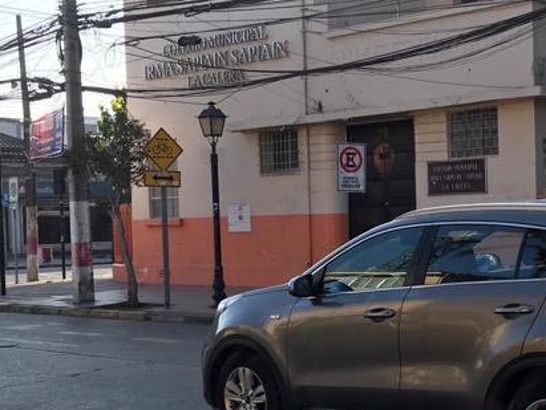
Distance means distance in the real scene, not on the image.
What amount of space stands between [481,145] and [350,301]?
14888 mm

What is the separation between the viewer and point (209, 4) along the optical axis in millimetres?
25783

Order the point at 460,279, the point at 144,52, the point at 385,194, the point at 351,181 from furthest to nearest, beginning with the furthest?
the point at 144,52 > the point at 385,194 > the point at 351,181 > the point at 460,279

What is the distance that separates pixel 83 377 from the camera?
13058 mm

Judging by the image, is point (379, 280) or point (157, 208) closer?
point (379, 280)

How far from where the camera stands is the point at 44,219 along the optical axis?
63.6 meters

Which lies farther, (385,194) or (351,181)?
(385,194)

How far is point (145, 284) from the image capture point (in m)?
29.6

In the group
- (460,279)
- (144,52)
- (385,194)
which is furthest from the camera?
(144,52)

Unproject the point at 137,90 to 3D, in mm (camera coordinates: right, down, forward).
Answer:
(-3248, -2768, 28485)

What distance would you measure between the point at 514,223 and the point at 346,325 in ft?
4.56

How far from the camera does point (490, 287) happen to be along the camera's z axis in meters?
6.67

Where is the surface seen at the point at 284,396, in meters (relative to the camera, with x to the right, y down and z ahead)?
(0.08, 1.35, 8.02)

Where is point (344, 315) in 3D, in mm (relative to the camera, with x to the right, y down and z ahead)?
(475, 732, 7514)

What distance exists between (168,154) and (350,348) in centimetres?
1518

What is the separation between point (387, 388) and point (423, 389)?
0.31 m

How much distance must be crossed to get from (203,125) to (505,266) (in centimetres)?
1538

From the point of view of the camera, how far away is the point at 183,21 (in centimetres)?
2829

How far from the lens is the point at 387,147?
24.2m

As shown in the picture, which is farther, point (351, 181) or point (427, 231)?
point (351, 181)

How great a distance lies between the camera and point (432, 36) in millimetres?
22079

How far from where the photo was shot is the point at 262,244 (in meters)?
26.3

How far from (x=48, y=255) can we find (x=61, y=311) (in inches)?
1320
